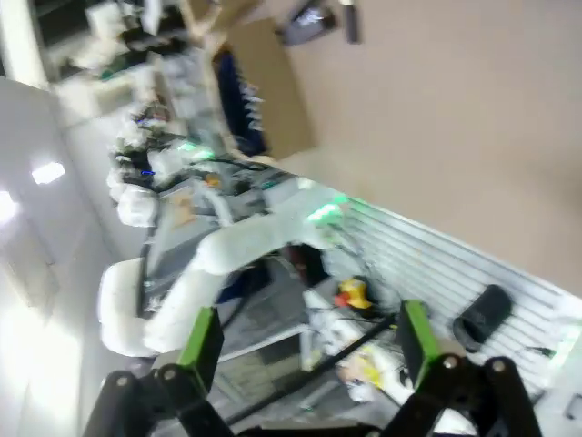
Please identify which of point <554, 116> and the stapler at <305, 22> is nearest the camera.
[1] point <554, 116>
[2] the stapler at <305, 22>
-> [1] point <554, 116>
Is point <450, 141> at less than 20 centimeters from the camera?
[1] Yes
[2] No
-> [2] No
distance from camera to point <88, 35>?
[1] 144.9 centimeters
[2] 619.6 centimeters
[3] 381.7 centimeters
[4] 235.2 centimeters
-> [3] 381.7 centimeters
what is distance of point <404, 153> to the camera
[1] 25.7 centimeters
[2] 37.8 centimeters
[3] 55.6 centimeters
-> [2] 37.8 centimeters
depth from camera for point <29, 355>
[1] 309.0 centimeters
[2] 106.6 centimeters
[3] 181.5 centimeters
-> [3] 181.5 centimeters
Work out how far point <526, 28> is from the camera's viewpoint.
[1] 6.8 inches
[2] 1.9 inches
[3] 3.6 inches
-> [1] 6.8 inches
